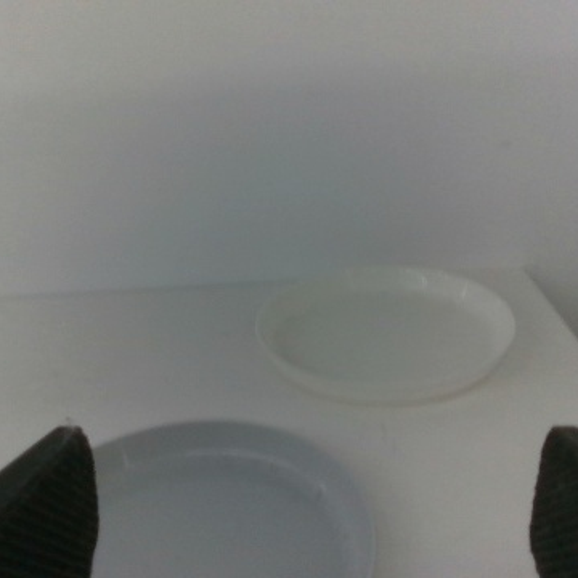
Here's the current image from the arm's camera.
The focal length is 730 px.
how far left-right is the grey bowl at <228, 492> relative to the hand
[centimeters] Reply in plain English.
Lining my fingers up with the grey bowl at <228, 492> takes a sideways move of 3.4 cm left.
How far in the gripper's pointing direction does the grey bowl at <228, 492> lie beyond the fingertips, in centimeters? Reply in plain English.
Ignoring sideways offset, the grey bowl at <228, 492> is ahead of the fingertips along the gripper's pointing direction by 24.2 cm.
